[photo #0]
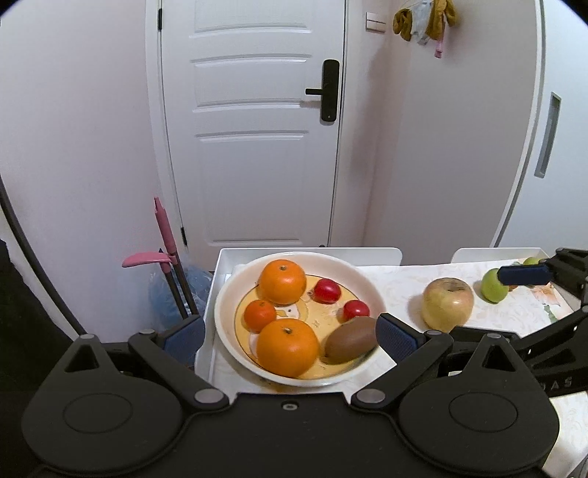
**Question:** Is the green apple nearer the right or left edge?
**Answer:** right

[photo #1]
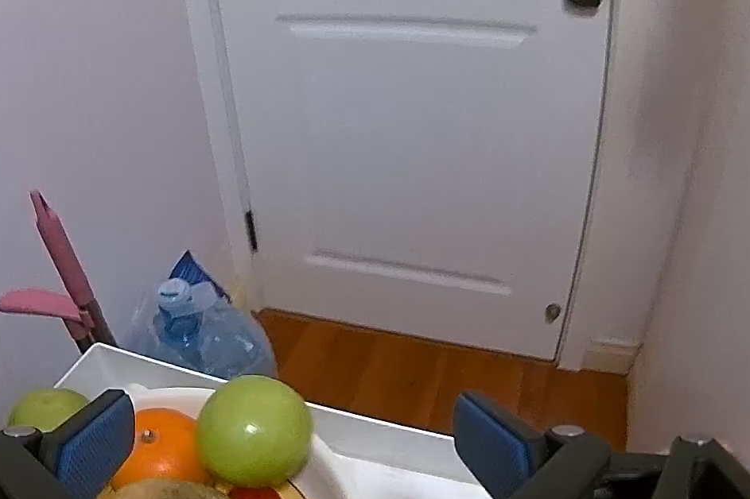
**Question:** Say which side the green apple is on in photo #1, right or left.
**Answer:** left

